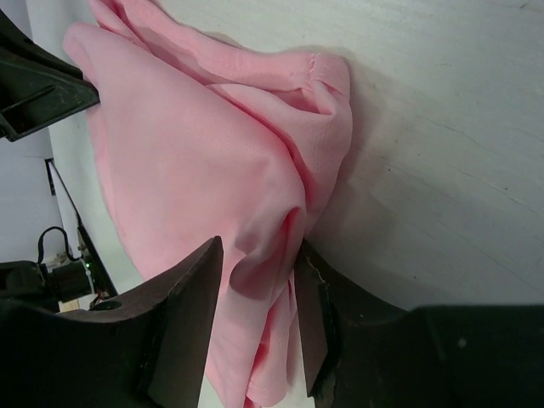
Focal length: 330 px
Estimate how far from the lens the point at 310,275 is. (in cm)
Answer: Approximately 10.5cm
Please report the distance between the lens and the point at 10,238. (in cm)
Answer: Approximately 77.6cm
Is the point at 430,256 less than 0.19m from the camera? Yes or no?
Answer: Yes
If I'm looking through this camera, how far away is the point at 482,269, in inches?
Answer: Approximately 3.7in
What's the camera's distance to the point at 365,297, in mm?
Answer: Approximately 84mm
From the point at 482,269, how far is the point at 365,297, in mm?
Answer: Approximately 37mm
